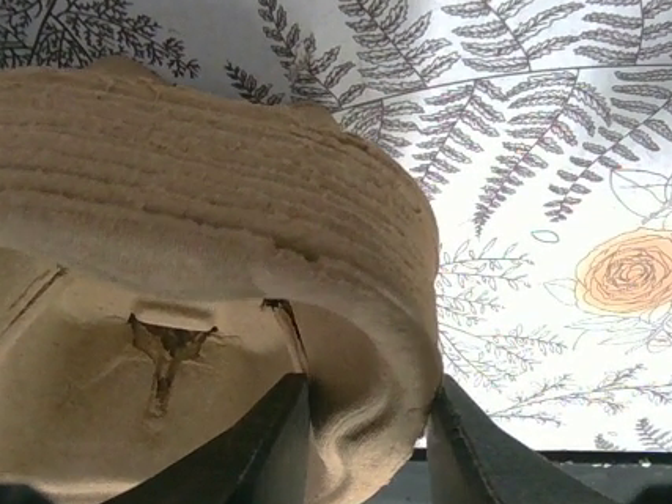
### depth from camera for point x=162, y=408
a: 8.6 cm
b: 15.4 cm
b

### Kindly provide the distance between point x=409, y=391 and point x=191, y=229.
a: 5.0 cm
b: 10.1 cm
a

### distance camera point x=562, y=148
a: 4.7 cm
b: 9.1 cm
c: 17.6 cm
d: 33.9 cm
c

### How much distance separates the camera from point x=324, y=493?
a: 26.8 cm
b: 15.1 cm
b

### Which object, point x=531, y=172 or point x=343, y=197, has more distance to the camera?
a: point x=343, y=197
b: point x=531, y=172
b

